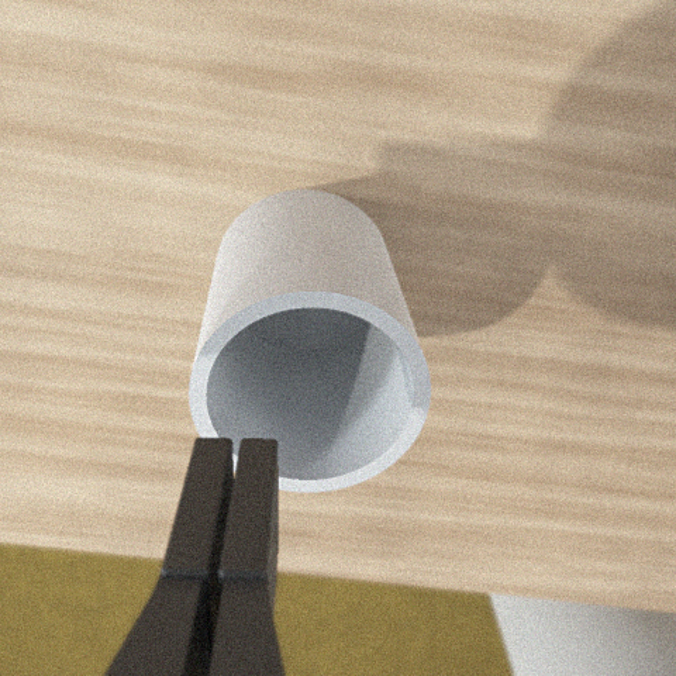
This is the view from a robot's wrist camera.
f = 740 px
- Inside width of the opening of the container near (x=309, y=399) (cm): 3.8 centimeters
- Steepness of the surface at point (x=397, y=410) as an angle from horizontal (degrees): 89°
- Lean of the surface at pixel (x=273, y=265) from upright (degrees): 1°
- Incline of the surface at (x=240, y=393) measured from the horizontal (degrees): 89°
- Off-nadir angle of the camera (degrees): 30°
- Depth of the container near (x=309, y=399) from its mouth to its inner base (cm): 4.9 centimeters
